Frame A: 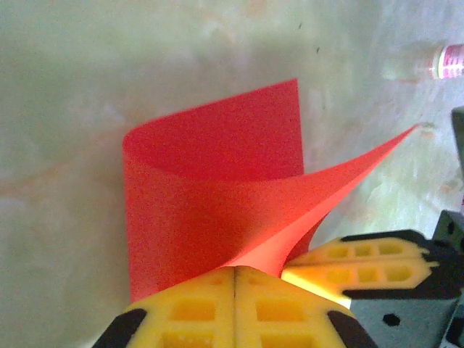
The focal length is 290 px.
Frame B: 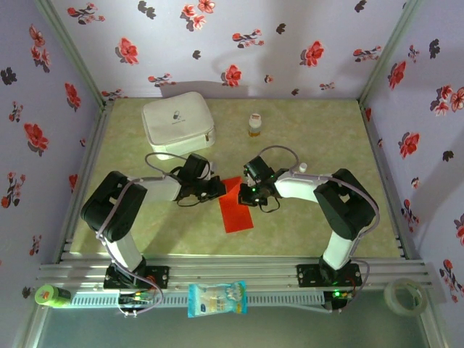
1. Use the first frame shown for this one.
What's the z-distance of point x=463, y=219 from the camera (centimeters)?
Depth: 14.5 cm.
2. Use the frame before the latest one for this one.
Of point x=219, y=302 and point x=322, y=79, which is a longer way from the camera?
Point x=322, y=79, I'd say.
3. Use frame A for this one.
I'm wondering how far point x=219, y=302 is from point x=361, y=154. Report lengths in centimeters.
That's roughly 15.3 cm.
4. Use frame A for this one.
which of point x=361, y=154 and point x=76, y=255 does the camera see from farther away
Point x=361, y=154 is the more distant one.
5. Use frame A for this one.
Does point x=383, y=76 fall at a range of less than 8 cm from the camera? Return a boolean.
False
